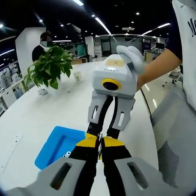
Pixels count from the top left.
Question: Find the difference in distance from the camera, the spot at pixel (159, 91) versus the potted plant @ (49, 67).
Answer: about 1414 mm

Question: Say which is nearer to the lens: the spot at pixel (134, 112) or the spot at pixel (72, 70).
Answer: the spot at pixel (134, 112)

Question: what depth is the spot at pixel (121, 98) at
Answer: about 158 mm

Question: does the camera sit more than 100 mm from the spot at pixel (70, 147)
Answer yes or no.
Answer: yes

Question: If you measured from the camera, would the spot at pixel (37, 127) or the spot at pixel (90, 46) be closer?
Answer: the spot at pixel (37, 127)

Question: From the spot at pixel (37, 127), how far is the potted plant @ (49, 67)?
Answer: about 328 mm

Question: Please determine how far apart the spot at pixel (121, 98) and the spot at pixel (90, 46) are.
Answer: about 6945 mm

